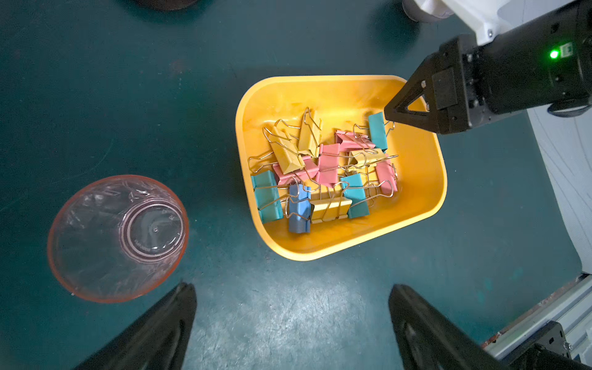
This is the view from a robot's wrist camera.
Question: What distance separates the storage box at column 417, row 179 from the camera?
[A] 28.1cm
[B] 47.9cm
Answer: A

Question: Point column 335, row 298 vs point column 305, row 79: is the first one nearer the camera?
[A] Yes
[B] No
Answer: B

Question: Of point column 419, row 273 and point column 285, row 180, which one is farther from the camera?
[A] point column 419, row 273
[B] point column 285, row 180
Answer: A

